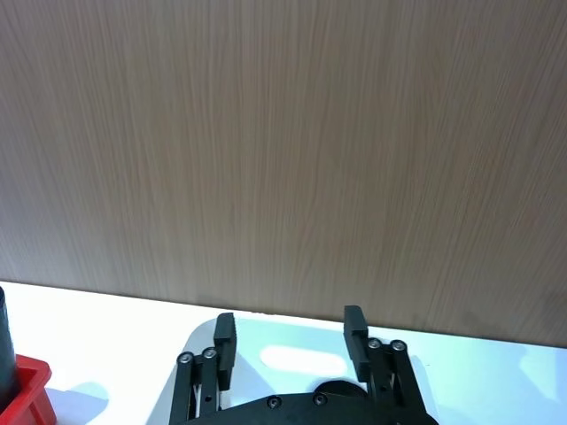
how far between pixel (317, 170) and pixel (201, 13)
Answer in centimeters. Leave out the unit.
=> 17.9
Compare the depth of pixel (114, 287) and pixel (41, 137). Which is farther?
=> pixel (114, 287)
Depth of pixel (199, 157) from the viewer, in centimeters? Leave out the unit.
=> 37.2
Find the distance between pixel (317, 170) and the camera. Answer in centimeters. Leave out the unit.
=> 36.2
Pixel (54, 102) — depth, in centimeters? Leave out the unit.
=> 36.2
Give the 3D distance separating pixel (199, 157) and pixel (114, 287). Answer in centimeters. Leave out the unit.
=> 24.5
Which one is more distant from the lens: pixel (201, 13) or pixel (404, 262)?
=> pixel (404, 262)
